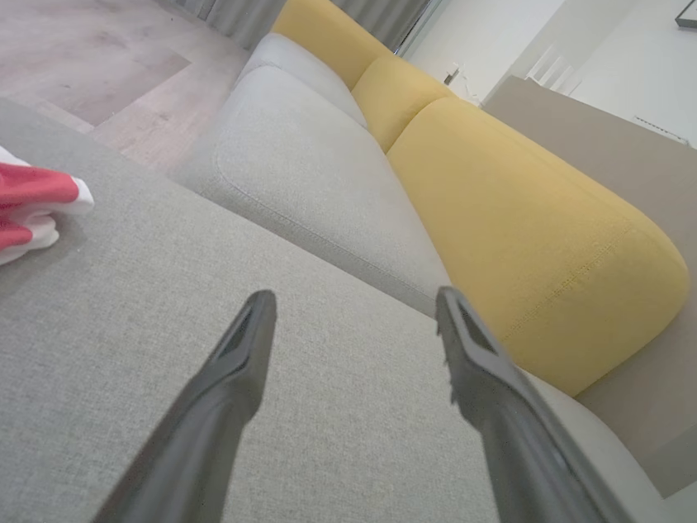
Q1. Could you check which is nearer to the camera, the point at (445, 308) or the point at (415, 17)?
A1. the point at (445, 308)

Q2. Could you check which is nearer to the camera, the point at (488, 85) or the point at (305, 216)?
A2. the point at (305, 216)

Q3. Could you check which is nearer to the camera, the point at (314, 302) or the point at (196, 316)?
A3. the point at (196, 316)

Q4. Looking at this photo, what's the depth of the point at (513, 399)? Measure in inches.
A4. 2.8 inches

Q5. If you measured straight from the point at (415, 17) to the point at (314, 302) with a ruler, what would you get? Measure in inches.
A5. 147.9 inches

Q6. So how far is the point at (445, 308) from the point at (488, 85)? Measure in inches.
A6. 82.4 inches

